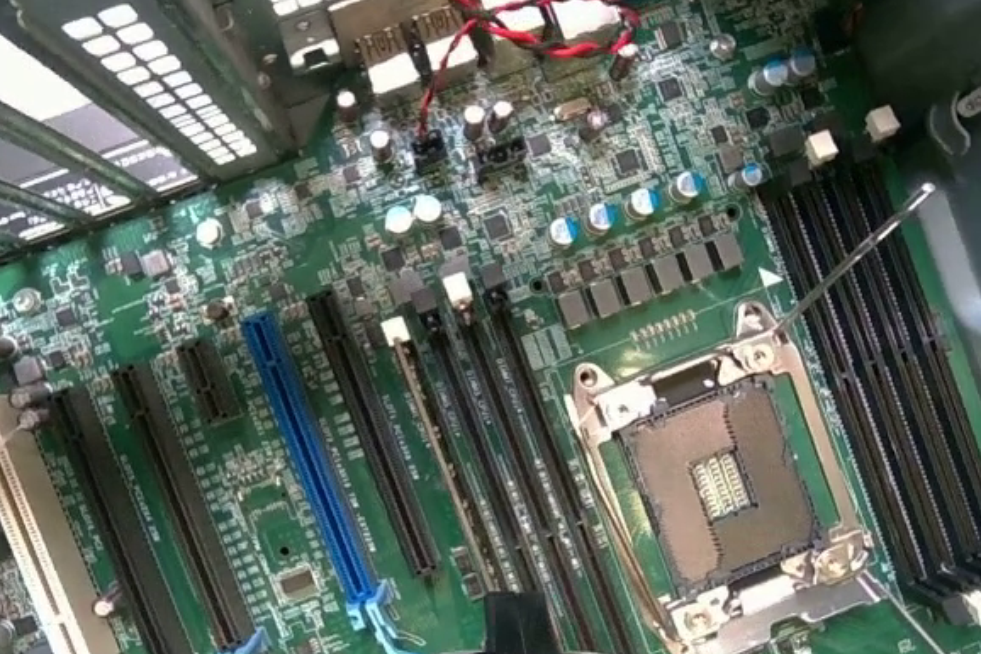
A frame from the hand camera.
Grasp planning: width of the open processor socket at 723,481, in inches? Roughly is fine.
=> 3 in
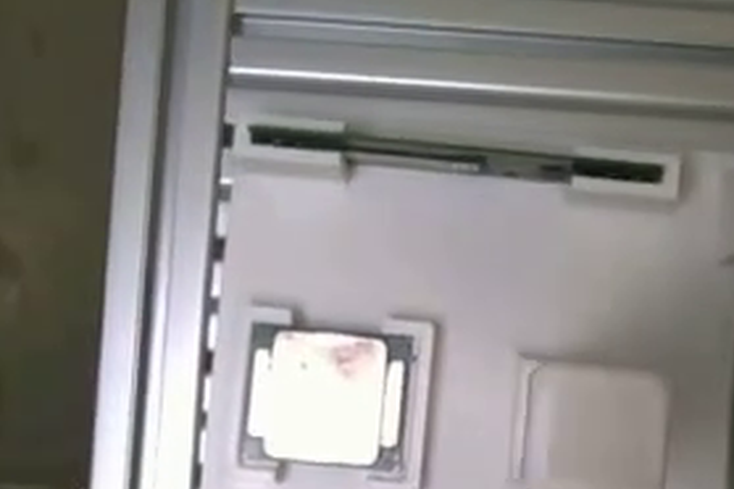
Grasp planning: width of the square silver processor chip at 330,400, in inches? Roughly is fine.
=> 2 in
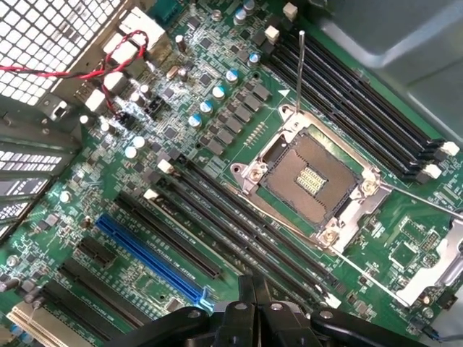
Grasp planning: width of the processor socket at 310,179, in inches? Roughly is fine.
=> 2 in
